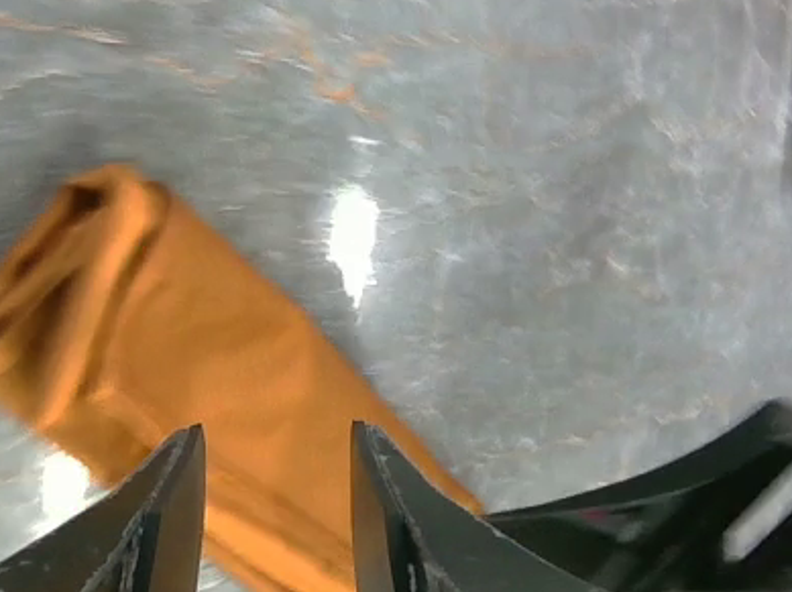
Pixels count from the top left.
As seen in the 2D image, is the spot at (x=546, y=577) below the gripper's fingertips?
Yes

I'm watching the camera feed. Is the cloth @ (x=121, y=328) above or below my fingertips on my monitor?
Above

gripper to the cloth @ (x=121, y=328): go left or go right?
Left

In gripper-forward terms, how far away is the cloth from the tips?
Approximately 0.069 meters

